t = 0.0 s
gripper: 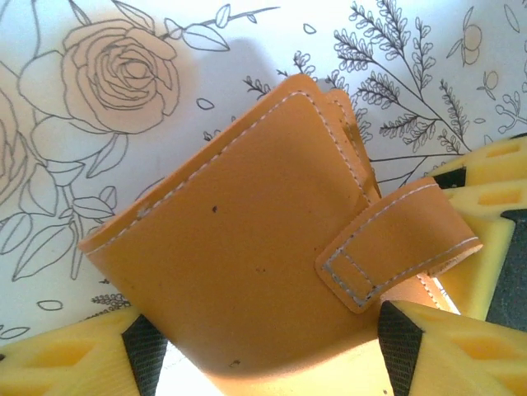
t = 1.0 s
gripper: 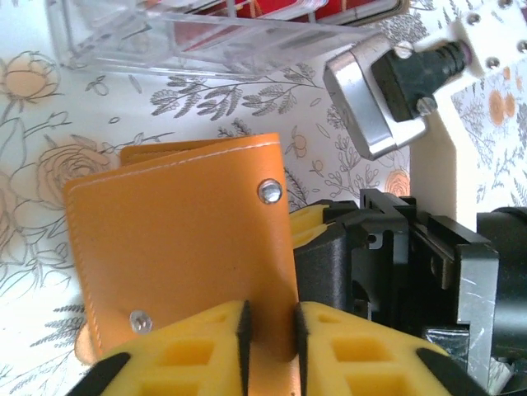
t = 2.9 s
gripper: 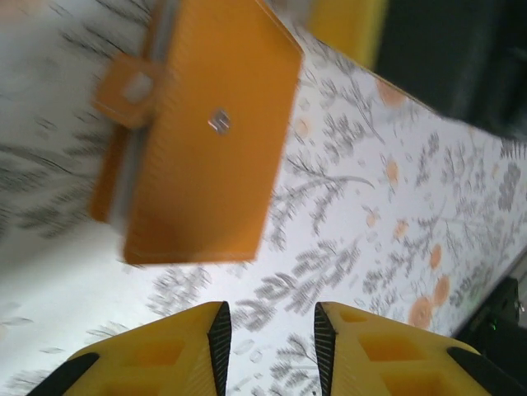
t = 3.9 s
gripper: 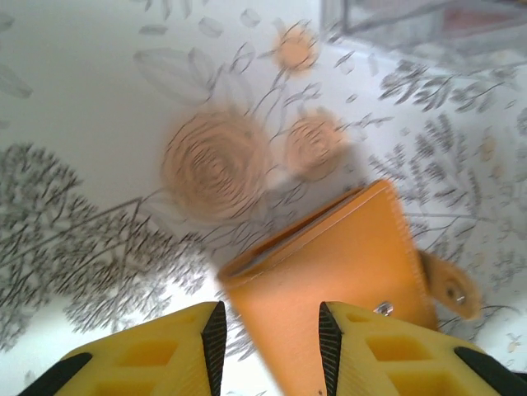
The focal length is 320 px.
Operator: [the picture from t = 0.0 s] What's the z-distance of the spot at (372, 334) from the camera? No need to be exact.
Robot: Maybe 87 mm.
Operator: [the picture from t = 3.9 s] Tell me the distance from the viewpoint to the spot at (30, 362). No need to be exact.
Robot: Close to 99 mm.
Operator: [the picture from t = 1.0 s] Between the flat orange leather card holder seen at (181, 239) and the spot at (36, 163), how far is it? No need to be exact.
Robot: Approximately 74 mm.
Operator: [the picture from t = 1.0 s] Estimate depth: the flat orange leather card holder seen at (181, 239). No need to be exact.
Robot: The camera is 92 mm from the flat orange leather card holder seen at (181, 239).
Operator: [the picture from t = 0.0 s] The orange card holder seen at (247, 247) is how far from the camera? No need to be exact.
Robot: Estimated at 72 mm.
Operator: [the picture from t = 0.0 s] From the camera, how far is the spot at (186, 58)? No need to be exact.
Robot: The spot at (186, 58) sits about 81 mm away.
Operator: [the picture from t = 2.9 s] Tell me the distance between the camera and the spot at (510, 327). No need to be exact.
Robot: Looks like 334 mm.
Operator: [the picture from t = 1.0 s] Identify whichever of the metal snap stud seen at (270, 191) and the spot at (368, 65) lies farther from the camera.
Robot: Farther: the spot at (368, 65)
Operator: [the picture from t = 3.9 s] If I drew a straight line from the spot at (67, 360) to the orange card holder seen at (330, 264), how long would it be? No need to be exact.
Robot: ~86 mm
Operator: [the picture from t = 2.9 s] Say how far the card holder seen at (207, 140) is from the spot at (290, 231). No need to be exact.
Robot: Roughly 91 mm in a straight line.
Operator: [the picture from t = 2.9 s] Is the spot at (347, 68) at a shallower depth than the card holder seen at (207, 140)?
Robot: No.
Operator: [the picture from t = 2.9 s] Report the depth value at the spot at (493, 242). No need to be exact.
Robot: 369 mm, roughly.
